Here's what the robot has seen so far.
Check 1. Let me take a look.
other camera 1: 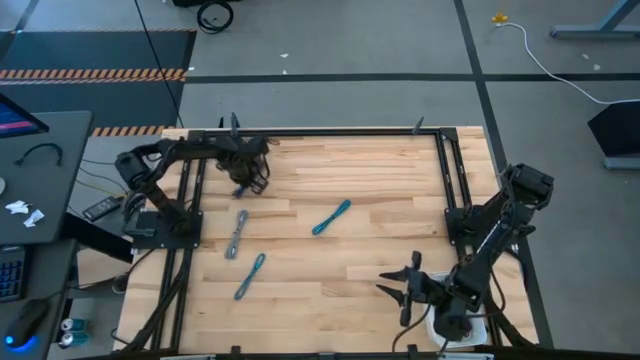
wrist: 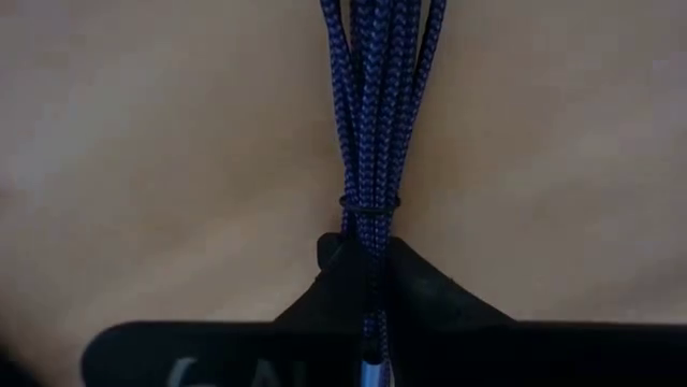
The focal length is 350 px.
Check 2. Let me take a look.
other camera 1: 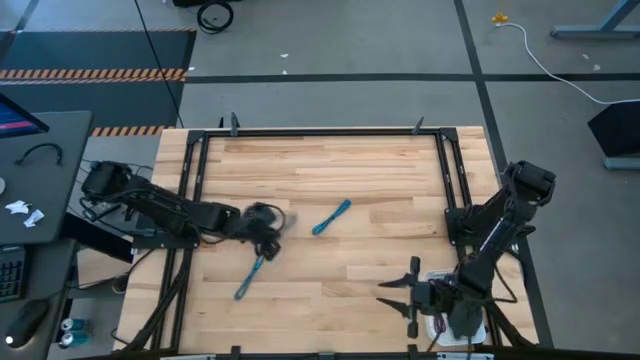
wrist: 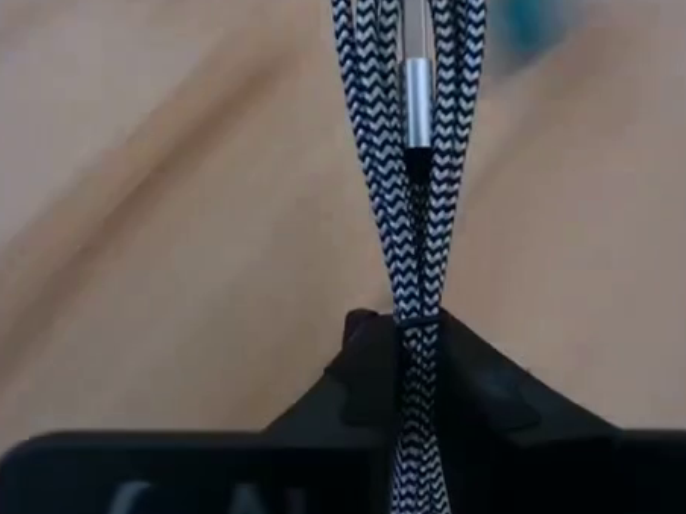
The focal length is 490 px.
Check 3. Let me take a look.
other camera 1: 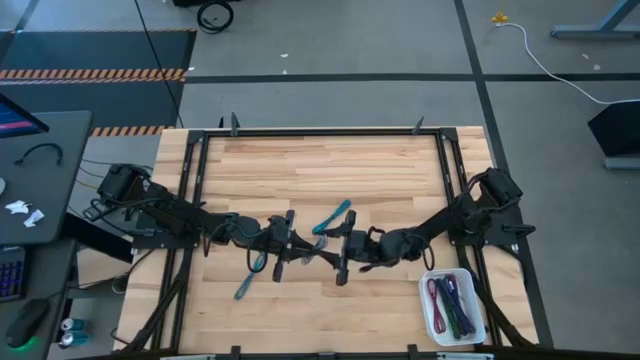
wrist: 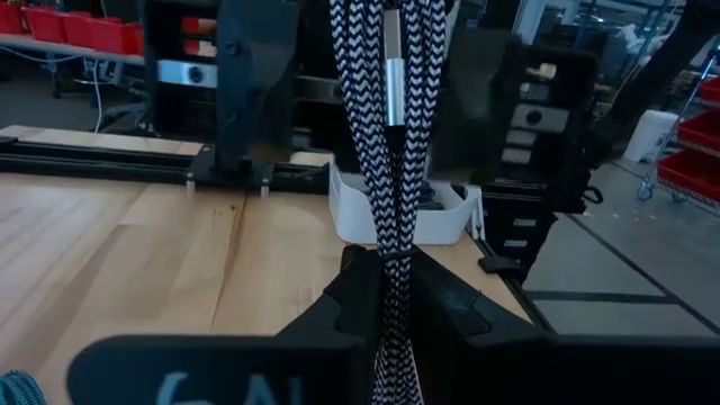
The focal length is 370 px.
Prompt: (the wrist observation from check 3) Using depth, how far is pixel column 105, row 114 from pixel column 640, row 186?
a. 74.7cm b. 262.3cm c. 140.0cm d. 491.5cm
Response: d

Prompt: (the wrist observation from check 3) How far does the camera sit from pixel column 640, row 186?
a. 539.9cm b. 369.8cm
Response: b

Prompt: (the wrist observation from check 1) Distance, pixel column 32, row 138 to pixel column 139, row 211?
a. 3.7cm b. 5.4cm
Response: a

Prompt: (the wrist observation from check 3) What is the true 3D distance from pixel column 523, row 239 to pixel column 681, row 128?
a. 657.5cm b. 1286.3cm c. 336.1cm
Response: c

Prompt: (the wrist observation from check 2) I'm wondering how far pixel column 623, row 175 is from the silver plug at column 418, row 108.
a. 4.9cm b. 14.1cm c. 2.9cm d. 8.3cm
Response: b

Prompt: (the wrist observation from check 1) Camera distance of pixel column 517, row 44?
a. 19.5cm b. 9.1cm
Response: b

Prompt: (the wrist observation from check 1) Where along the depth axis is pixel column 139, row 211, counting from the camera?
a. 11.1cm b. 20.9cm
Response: a

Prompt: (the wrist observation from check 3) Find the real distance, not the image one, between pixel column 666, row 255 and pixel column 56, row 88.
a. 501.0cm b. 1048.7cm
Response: a

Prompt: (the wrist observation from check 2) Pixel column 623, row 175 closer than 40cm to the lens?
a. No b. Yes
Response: b

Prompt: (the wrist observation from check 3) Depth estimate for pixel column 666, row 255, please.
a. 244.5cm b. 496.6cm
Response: a

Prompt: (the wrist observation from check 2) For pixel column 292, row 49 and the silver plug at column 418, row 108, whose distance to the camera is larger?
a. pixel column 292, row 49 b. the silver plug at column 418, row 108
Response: a

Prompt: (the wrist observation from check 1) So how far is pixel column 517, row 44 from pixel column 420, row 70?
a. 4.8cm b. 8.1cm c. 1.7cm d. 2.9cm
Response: d

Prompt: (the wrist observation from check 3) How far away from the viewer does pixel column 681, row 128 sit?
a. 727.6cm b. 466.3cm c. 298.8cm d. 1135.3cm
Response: c

